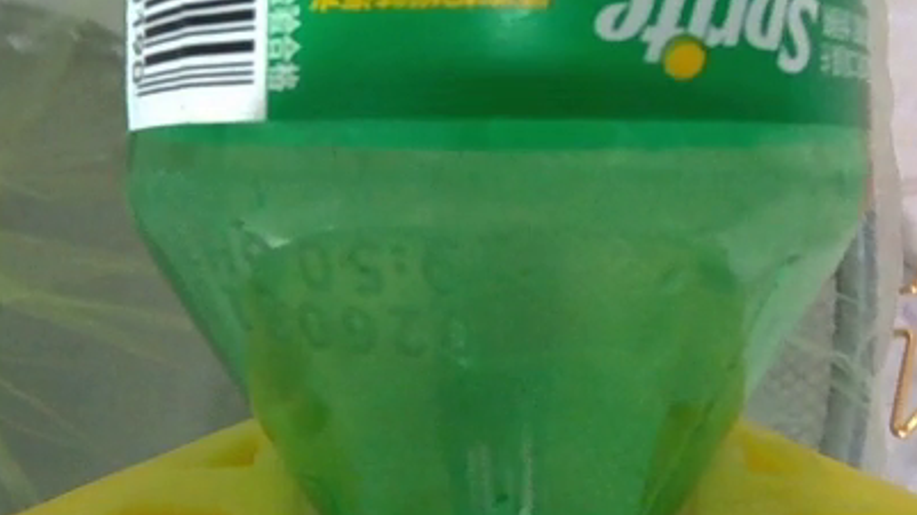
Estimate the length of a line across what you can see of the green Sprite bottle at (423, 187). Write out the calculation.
Physical size ≈ 6.1 cm
Endpoints: (131, 187), (865, 187)
Size in pixels = 865 - 131 = 734 px
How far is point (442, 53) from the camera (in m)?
0.061
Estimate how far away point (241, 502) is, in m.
0.073
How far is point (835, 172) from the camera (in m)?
0.071
